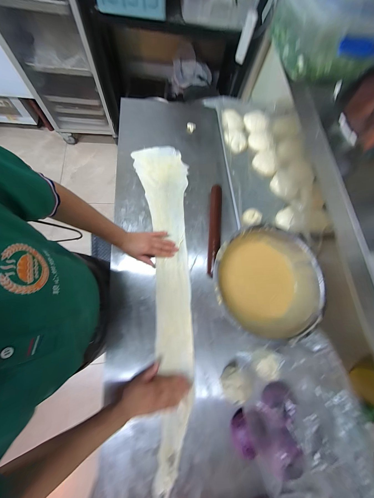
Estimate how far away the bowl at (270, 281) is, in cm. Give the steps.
Edge pixels: (268, 224), (268, 339)
Physical size: about 34.4 cm
Size in pixels = 339 - 224 = 115 px
Focal length: about 170 px
Distance = focal length * physical size / size in pixels = 170 * 34.4 / 115 = 50.9 cm
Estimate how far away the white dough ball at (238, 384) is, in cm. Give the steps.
Edge pixels: (237, 366), (237, 404)
Physical size: about 9.8 cm
Size in pixels = 404 - 366 = 38 px
Distance = focal length * physical size / size in pixels = 170 * 9.8 / 38 = 43.8 cm
